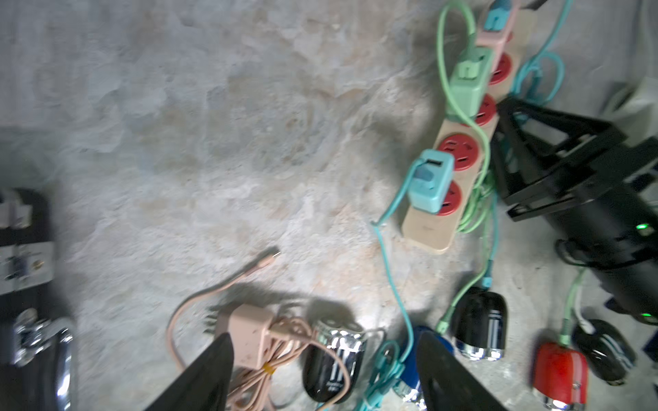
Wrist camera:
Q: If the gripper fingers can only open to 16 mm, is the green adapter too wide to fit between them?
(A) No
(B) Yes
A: B
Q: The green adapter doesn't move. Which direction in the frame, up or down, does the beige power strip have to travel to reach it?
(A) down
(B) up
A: B
